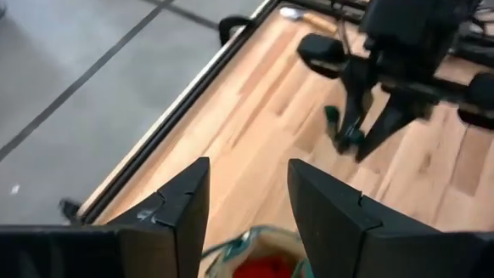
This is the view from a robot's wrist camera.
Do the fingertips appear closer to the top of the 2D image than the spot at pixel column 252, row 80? no
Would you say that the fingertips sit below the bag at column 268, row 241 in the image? no
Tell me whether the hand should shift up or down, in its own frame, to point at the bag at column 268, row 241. down
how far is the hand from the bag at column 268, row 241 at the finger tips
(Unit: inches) 12.7 inches
